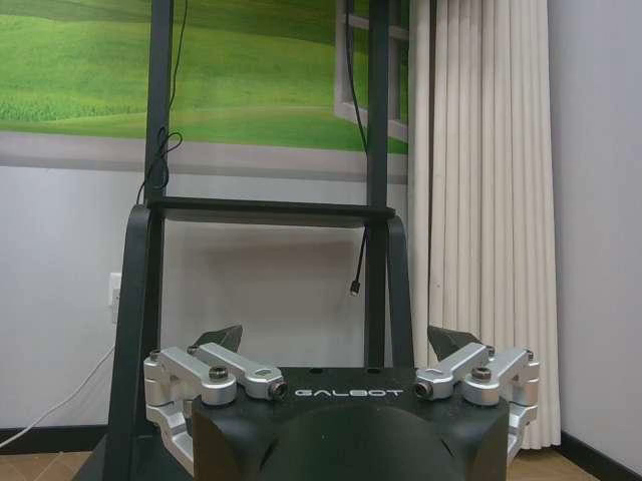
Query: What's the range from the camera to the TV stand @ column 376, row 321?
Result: About 94 cm
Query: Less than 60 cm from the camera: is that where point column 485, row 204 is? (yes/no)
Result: No
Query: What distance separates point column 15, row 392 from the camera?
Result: About 92 cm
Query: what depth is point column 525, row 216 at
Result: About 98 cm
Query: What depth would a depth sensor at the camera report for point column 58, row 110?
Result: About 96 cm
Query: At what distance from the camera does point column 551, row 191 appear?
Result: About 99 cm
